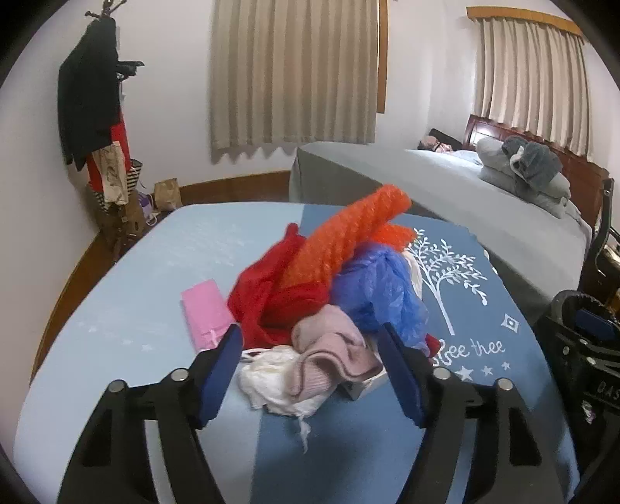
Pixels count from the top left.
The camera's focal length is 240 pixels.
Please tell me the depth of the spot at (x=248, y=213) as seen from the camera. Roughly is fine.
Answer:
0.39 m.
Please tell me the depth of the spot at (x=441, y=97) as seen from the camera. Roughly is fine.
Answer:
2.09 m.
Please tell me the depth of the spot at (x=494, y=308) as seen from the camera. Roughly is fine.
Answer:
0.22 m.
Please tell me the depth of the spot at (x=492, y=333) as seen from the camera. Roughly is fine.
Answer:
0.19 m.
